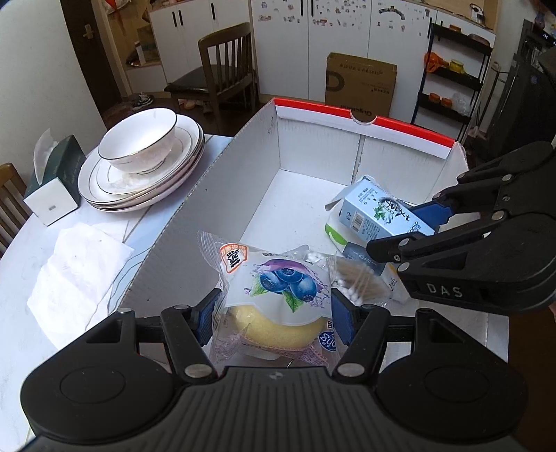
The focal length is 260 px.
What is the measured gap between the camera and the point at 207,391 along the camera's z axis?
51 millimetres

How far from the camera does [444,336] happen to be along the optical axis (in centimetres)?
7.3

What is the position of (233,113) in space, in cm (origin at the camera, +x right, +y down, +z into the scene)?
(-32.3, -90.9, 184.6)

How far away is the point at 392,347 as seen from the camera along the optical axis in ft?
0.647

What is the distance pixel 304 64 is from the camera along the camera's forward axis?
1.557 meters

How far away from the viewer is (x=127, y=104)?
225.2 centimetres

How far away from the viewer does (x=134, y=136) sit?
12.30 inches

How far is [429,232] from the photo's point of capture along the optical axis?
16.5 cm

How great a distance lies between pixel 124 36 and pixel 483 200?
3.085m

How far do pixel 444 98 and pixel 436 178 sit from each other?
1581 millimetres

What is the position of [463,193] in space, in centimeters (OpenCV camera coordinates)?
(12.6, -2.5, 14.0)

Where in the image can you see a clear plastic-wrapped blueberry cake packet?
(278, 296)

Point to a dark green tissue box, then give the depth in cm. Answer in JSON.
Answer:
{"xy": [56, 184], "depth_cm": 28.5}

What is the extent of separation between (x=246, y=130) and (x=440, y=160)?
0.681 feet

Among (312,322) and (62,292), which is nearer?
(312,322)

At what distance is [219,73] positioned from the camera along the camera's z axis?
128.7 centimetres

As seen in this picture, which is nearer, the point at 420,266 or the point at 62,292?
the point at 420,266

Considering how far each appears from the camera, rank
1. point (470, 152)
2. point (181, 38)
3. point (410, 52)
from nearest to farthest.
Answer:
point (410, 52) < point (470, 152) < point (181, 38)

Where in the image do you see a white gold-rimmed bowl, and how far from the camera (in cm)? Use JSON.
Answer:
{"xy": [137, 141], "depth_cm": 31.5}

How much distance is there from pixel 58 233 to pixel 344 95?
1667 mm
